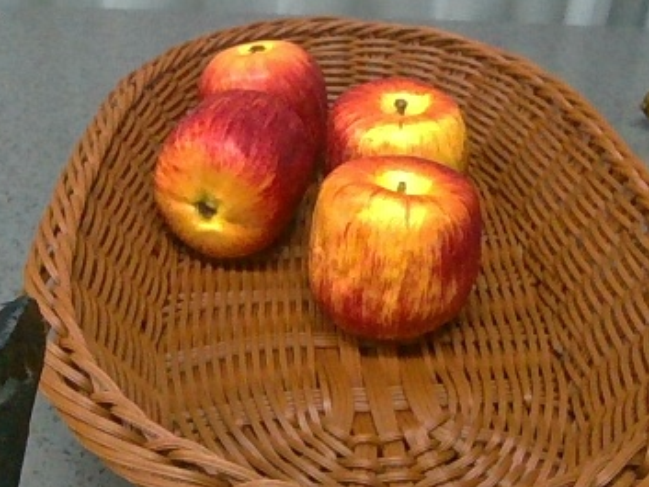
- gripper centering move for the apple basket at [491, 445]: Right: 6.5 centimeters, down: 13.8 centimeters
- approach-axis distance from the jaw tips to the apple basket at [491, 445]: 8.6 centimeters
